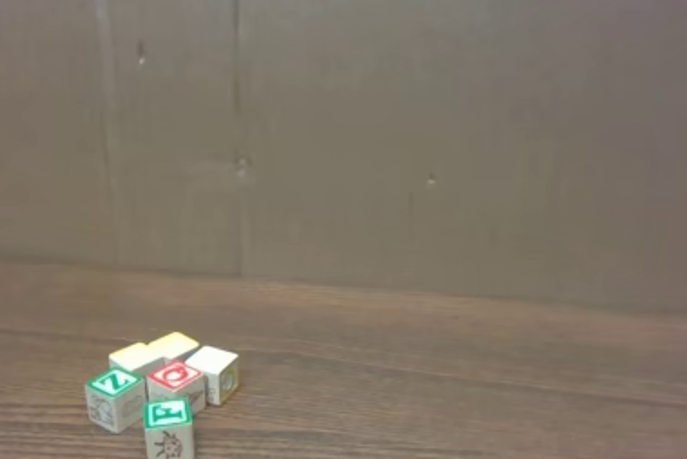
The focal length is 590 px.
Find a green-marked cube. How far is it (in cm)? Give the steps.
Position in the image: (116, 390)
Edge pixels: (116, 369), (116, 432)
Span in pixels = 432 − 369 = 63 px
Physical span ≈ 4.4 cm
Depth = focal length × physical span / span in pixels = 590 × 4.4 / 63 = 41.2 cm
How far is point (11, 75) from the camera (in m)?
0.624
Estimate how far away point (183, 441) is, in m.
0.376
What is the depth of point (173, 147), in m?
0.618
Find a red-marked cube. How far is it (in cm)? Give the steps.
Position in the image: (178, 380)
Edge pixels: (147, 376), (203, 391)
Span in pixels = √((203 − 147)² + (391 − 376)²) = 58 px
Physical span ≈ 4.1 cm
Depth = focal length × physical span / span in pixels = 590 × 4.1 / 58 = 41.7 cm
